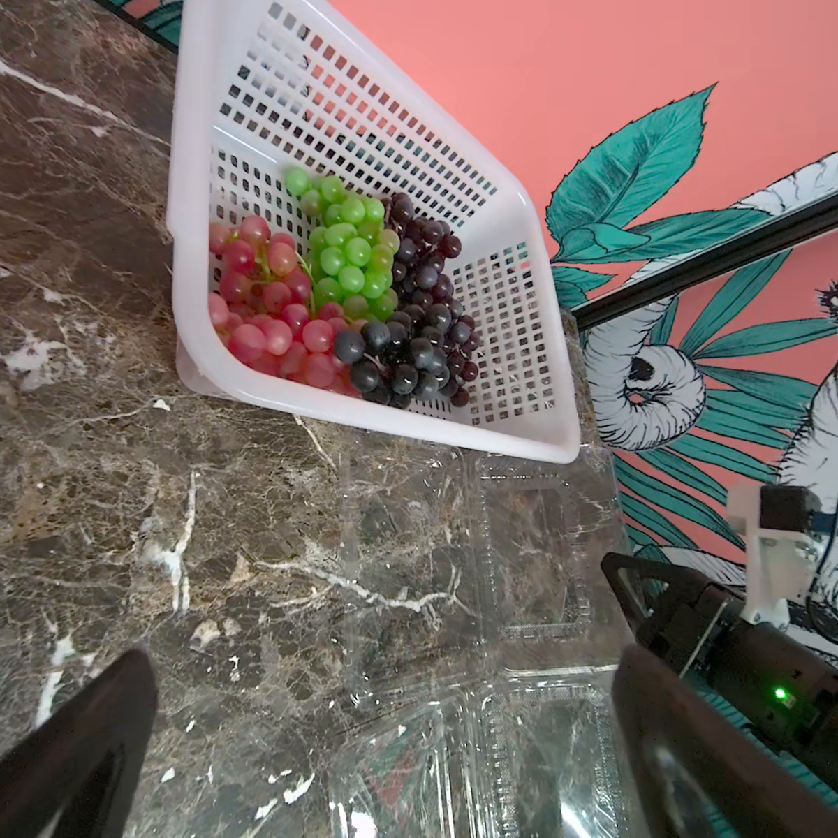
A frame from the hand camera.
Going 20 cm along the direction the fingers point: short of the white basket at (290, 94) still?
yep
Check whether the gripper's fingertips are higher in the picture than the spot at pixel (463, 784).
yep
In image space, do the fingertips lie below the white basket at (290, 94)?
yep
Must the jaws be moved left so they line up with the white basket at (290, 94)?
yep
